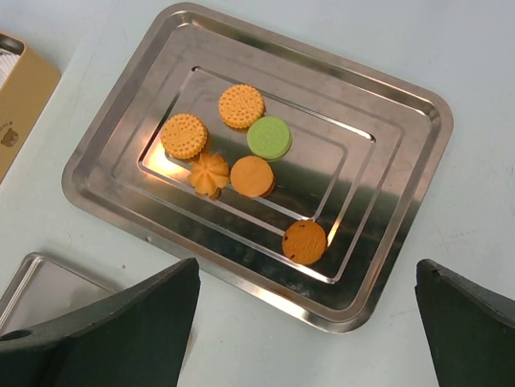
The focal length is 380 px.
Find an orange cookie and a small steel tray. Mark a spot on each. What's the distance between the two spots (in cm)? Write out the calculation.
Orange cookie: at (305, 240), depth ≈ 35.8 cm
Small steel tray: at (371, 133), depth ≈ 38.3 cm
Gap in the image plane ≈ 12.8 cm
Depth gap = 38.3 - 35.8 = 2.5 cm
Distance = sqrt(gap in the image plane^2 + depth gap^2) = sqrt(12.8^2 + 2.5^2) = 13.0 cm
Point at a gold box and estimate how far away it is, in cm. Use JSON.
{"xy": [29, 87], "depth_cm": 39.4}
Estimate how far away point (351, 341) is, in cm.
34.3
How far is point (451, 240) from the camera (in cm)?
35.5
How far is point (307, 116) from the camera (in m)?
0.393
